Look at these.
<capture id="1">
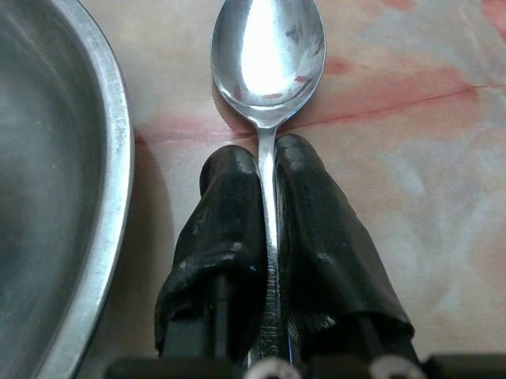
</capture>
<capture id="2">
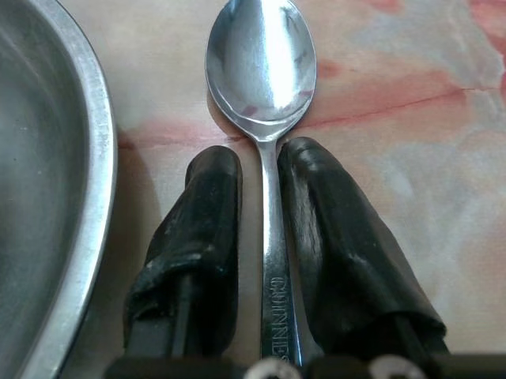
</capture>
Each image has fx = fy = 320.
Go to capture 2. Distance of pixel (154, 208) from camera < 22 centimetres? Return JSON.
{"value": true}
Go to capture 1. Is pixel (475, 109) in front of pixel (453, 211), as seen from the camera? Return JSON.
{"value": false}
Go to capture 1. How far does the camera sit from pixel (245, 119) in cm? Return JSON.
{"value_cm": 11.0}
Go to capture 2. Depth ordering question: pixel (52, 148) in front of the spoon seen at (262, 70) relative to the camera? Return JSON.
{"value": true}
